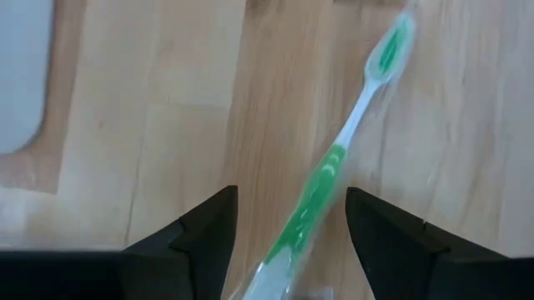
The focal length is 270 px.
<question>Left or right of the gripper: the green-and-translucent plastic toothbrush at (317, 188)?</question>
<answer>right</answer>
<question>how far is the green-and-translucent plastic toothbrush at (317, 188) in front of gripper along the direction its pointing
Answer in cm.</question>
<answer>about 2.0 cm</answer>
